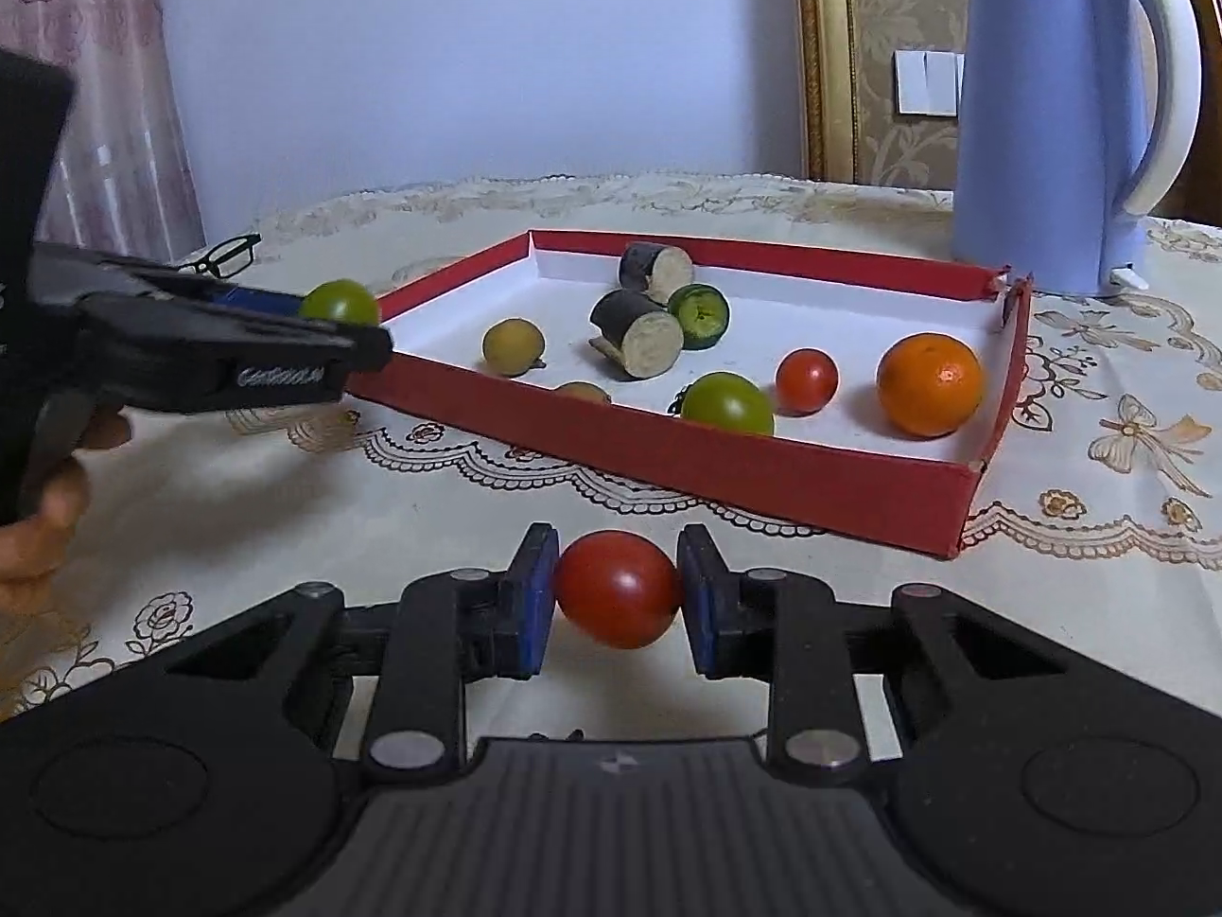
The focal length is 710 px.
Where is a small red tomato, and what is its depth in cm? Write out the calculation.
Position in the image: (805, 376)
Endpoints: (807, 348), (807, 414)
Span in pixels = 414 - 348 = 66 px
True span: about 2.7 cm
Distance from the camera = focal length * true span / span in pixels = 710 * 2.7 / 66 = 29.0 cm
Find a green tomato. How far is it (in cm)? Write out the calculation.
Position in the image: (726, 401)
Endpoints: (685, 391), (773, 411)
Span in pixels = sqrt((773 - 685)^2 + (411 - 391)^2) = 90 px
True span: about 3.3 cm
Distance from the camera = focal length * true span / span in pixels = 710 * 3.3 / 90 = 26.0 cm
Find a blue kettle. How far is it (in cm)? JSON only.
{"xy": [1062, 170], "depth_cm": 36.1}
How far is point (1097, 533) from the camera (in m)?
0.197
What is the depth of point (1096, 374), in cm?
29.0
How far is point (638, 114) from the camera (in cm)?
105.9
